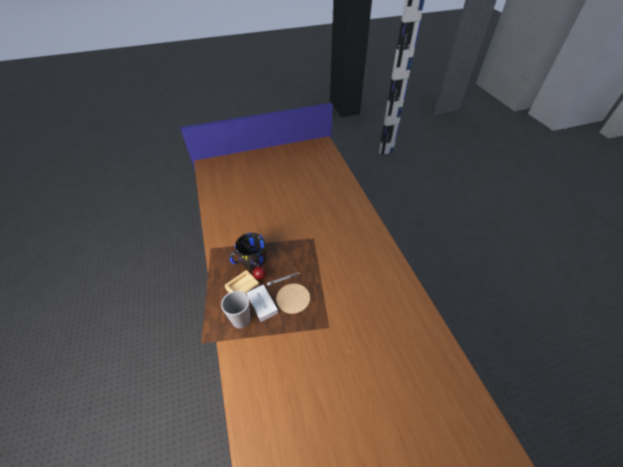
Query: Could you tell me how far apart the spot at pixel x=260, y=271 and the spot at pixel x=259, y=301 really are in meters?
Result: 0.102
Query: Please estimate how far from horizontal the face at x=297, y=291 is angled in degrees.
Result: 0
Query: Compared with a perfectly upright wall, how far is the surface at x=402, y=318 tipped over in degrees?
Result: 90
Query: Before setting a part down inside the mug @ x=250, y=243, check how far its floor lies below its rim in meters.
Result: 0.085
